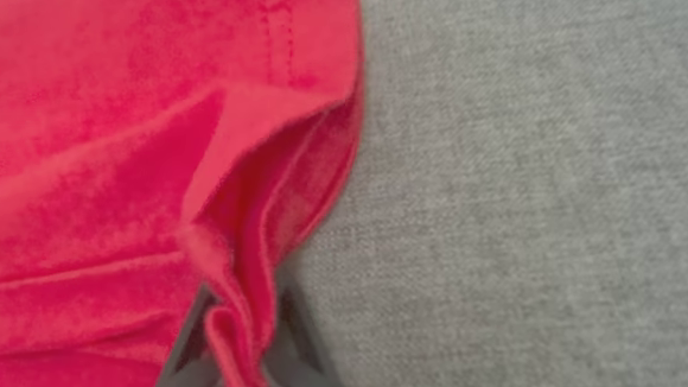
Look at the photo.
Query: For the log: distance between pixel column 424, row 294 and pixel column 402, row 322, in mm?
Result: 5 mm
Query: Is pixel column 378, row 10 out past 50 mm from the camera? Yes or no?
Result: yes
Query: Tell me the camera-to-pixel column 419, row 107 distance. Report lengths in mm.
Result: 102 mm
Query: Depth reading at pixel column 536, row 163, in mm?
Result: 93 mm
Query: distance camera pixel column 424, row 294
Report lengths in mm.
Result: 84 mm
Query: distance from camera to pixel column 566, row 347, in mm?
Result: 79 mm
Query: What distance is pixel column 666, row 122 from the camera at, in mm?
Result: 95 mm
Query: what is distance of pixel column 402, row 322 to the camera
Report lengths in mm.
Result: 82 mm
